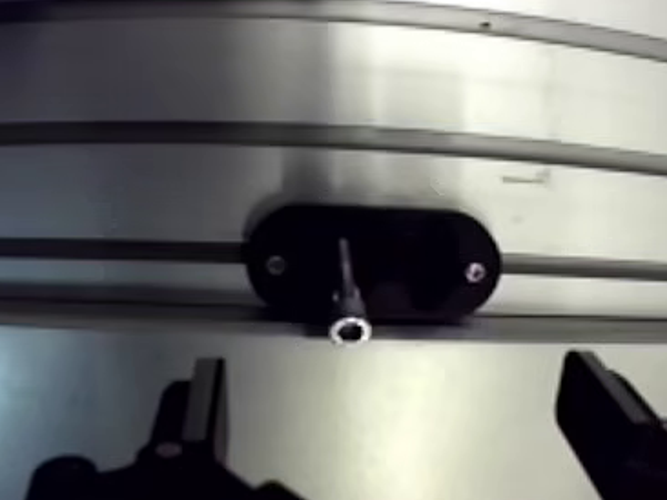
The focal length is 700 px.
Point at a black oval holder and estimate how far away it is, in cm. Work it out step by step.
Pixel: (423, 258)
Opposite edges: (243, 263), (502, 263)
Apparent span = 502 - 243 = 259 px
Real span ≈ 10.6 cm
Depth = focal length · real span / apparent span = 700 · 10.6 / 259 = 28.6 cm
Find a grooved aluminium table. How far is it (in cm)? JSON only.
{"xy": [234, 73], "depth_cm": 25.4}
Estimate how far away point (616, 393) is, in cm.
14.0
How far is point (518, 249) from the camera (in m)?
0.283
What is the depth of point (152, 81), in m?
0.255
